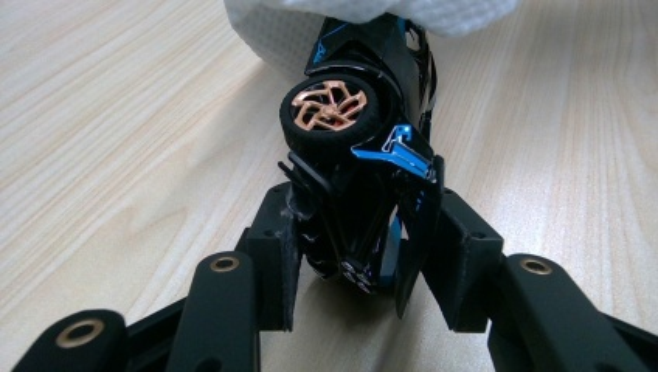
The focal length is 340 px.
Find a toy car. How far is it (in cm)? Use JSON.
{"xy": [354, 113], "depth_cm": 7.8}
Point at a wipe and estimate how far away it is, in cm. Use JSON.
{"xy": [277, 25], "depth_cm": 11.8}
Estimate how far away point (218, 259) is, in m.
0.068
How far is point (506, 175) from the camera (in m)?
0.139
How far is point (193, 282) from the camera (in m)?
0.062
